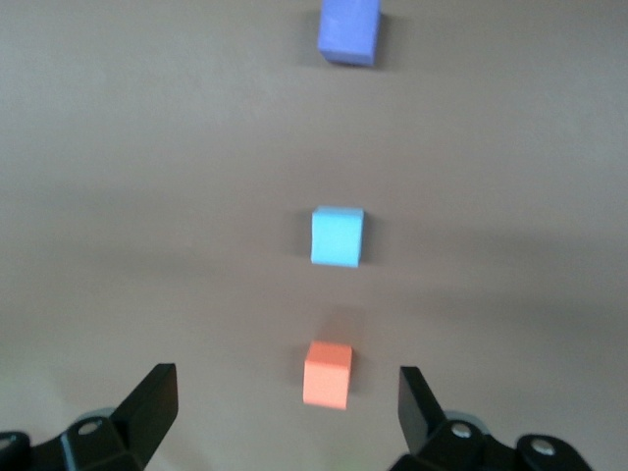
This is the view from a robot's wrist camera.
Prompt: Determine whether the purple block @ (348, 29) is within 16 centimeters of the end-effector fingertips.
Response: no

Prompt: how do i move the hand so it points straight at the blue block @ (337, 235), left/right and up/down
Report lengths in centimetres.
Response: 3.9 centimeters to the right / 2.6 centimeters up

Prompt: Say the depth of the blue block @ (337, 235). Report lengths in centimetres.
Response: 46.6 centimeters

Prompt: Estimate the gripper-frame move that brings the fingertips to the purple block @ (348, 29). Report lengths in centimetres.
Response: 4.8 centimeters to the right / 25.2 centimeters up / 27.1 centimeters forward

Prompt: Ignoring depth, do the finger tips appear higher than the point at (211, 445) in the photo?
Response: yes

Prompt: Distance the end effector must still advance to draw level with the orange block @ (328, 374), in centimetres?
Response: 33.8 centimeters

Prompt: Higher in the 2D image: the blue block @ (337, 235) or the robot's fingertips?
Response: the blue block @ (337, 235)

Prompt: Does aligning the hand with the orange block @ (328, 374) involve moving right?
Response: yes

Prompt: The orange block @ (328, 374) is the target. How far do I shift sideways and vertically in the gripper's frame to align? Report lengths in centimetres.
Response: 3.0 centimeters to the right / 16.9 centimeters down

